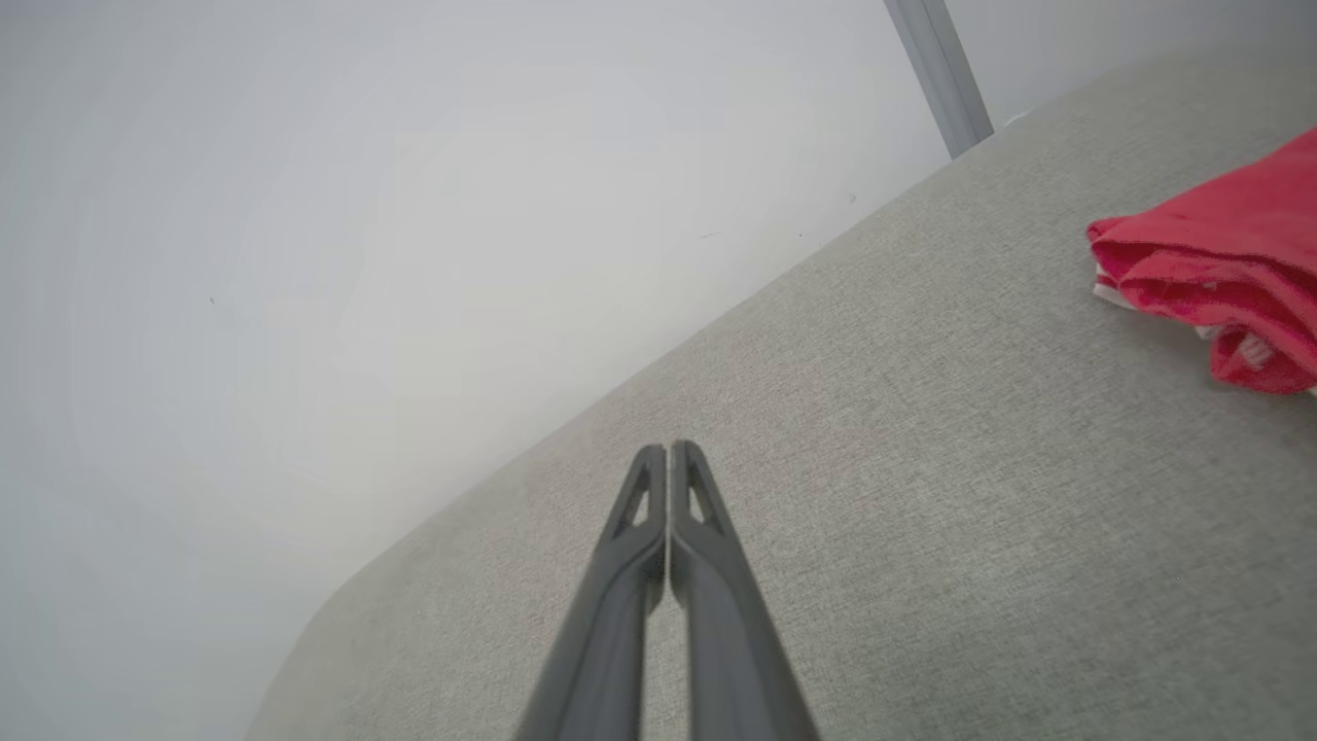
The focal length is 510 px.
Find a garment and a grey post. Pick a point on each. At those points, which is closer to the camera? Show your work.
Garment: at (1219, 257), depth: about 14.3 cm
Grey post: at (939, 73), depth: about 49.4 cm
Depths: 14.3 < 49.4
Closer: garment
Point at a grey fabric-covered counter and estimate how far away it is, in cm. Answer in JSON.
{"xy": [958, 494], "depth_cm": 19.1}
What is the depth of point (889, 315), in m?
0.28
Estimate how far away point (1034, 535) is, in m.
0.17
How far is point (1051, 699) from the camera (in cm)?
13.9
